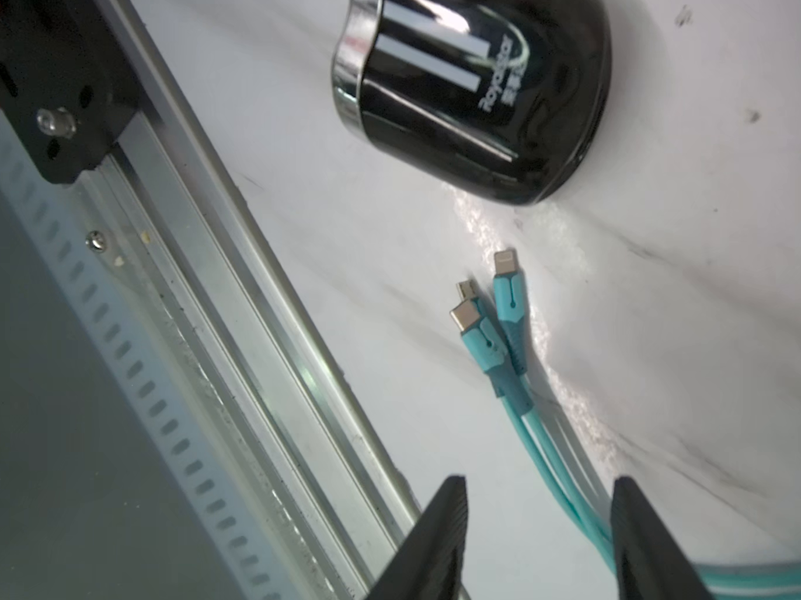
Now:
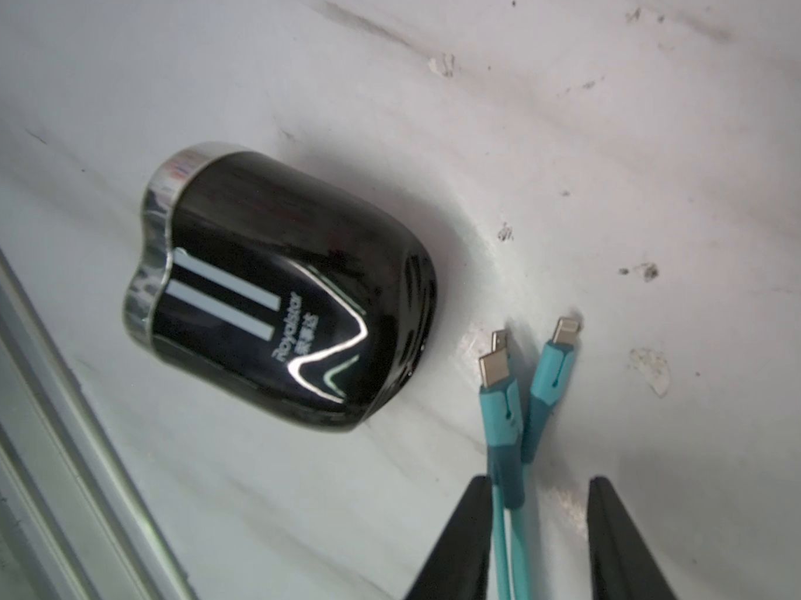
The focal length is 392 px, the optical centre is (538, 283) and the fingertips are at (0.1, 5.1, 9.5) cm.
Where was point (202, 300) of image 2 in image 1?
[410, 54]
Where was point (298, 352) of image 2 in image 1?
[504, 101]
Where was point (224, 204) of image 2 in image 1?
out of view
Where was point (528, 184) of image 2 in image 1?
out of view
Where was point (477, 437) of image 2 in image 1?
[632, 238]
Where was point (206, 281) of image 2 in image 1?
[415, 33]
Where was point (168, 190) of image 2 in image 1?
out of view
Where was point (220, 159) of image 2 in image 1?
out of view
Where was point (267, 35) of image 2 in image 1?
out of view
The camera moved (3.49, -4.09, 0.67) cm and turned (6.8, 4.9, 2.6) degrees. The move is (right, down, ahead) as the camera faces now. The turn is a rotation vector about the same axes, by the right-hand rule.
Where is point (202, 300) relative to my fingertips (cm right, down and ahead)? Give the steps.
Match in image 1: (410, 54)
Lens distortion: small, but non-square pixels can throw off triangulation
Depth ~ 8.6 cm
Right of the camera = (x - centre x) * depth / focal length = (202 - 538) * 8.6 / 392 = -7.4 cm
Down from the camera = (y - centre y) * depth / focal length = (300 - 283) * 8.6 / 392 = 0.4 cm
Offset = (right, down, depth) - fingertips = (-7.4, 0.4, 8.6) - (0.1, 5.1, 9.5) = (-7.5, -4.7, -0.9) cm
Between the fingers? no
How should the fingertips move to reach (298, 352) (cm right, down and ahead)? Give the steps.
Match in image 1: (504, 101)
Lens distortion: small, but non-square pixels can throw off triangulation
Depth ~ 8.7 cm
Right of the camera = (x - centre x) * depth / focal length = (298 - 538) * 8.7 / 392 = -5.3 cm
Down from the camera = (y - centre y) * depth / focal length = (352 - 283) * 8.7 / 392 = 1.5 cm
Offset = (right, down, depth) - fingertips = (-5.3, 1.5, 8.7) - (0.1, 5.1, 9.5) = (-5.4, -3.6, -0.8) cm
Between the fingers? no
